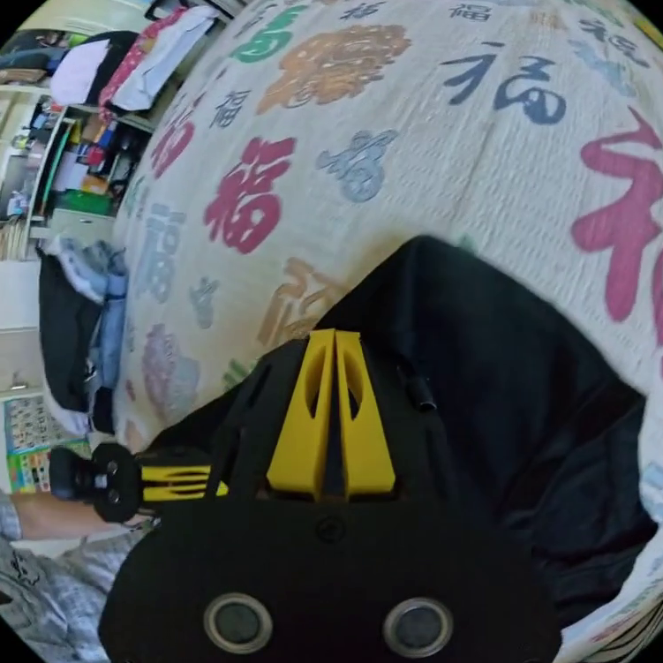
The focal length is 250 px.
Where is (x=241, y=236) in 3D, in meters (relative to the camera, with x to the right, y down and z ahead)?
(-0.079, -0.084, 0.201)

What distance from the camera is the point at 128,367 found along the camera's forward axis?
1.152 ft

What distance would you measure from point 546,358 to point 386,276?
0.101 meters

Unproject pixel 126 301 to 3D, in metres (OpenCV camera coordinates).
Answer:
(-0.353, -0.054, 0.341)

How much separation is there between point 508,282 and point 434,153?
3.59 inches

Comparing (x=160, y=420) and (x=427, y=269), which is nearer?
(x=427, y=269)

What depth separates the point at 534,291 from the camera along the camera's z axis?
0.103 m

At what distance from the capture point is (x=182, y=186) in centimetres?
25.4

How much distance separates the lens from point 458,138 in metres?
0.115

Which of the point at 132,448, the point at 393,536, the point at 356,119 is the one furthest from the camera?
the point at 132,448

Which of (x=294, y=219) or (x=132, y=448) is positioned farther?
(x=132, y=448)

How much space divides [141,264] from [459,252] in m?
0.414

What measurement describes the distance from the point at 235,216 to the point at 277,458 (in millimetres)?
213

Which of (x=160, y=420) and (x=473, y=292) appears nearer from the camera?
(x=473, y=292)

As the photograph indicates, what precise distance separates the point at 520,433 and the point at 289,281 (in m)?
0.179

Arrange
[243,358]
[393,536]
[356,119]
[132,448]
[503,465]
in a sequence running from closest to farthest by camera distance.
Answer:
[393,536], [503,465], [356,119], [243,358], [132,448]

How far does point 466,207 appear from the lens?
11.8 centimetres

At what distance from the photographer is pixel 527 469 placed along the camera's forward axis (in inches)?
4.00

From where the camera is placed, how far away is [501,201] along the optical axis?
0.108 m

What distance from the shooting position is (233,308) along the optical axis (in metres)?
0.206

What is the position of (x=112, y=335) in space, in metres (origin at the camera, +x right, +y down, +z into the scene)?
(-0.394, 0.005, 0.344)

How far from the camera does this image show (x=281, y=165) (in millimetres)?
180

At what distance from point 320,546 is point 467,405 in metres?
0.112
